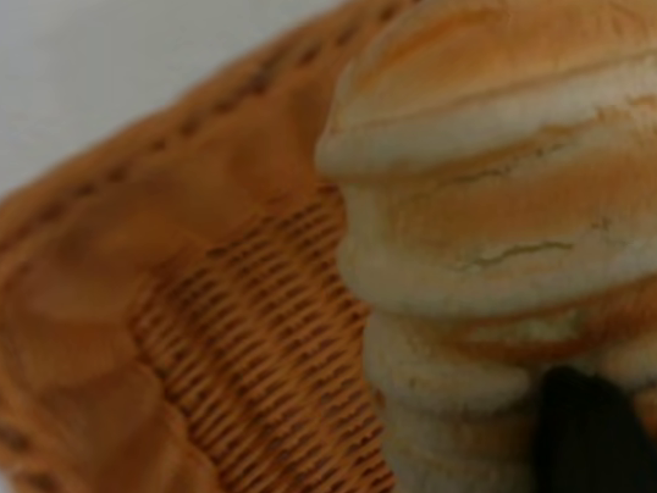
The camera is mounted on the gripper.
<question>Compare the depth of the spot at (x=467, y=474) and the spot at (x=120, y=73); which is closer to the camera? Tell me briefly.</question>
<answer>The spot at (x=467, y=474), by the look of it.</answer>
<question>Compare the depth of the spot at (x=529, y=404) and the spot at (x=12, y=22); which is closer to the camera? Tell me briefly.</question>
<answer>The spot at (x=529, y=404), by the look of it.</answer>
<question>Estimate the distance between the camera and the spot at (x=402, y=430). Tell me briefly.</question>
<answer>Maybe 4.5 inches.</answer>
<question>distance from camera to the spot at (x=568, y=371)? Tell me briefly.</question>
<answer>I'd estimate 4.1 inches.</answer>
